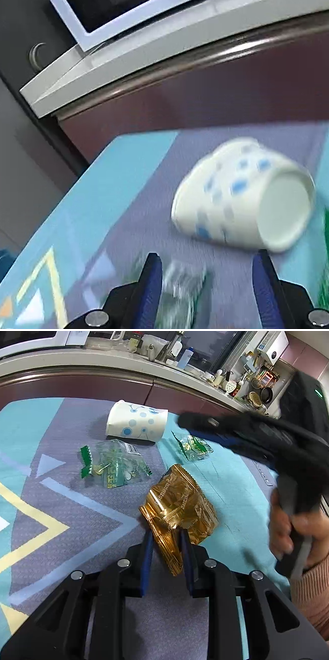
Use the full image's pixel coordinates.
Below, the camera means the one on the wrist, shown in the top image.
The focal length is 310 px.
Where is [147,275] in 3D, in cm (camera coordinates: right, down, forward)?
(-0.6, 3.8, 10.2)

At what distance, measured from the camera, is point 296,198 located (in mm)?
176

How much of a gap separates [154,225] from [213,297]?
96mm

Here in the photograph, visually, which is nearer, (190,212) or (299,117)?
(190,212)

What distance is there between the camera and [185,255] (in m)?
0.22

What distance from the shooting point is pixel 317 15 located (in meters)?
0.36

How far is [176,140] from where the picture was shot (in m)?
0.35

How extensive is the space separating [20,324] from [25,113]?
53.2 cm

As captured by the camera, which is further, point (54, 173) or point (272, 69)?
point (54, 173)

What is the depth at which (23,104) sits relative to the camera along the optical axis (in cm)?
66.2

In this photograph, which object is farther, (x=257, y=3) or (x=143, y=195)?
(x=257, y=3)

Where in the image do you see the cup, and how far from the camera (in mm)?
[241,200], 169 mm

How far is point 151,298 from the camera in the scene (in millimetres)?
97

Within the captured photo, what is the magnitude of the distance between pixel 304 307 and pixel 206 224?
121 millimetres

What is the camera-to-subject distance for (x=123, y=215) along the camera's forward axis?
29.6 centimetres

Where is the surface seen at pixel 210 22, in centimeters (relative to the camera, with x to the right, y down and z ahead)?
(6.4, -21.6, 42.6)

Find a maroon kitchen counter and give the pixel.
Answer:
(302, 4)

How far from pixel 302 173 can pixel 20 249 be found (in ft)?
3.88

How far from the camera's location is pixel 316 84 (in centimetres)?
42.9
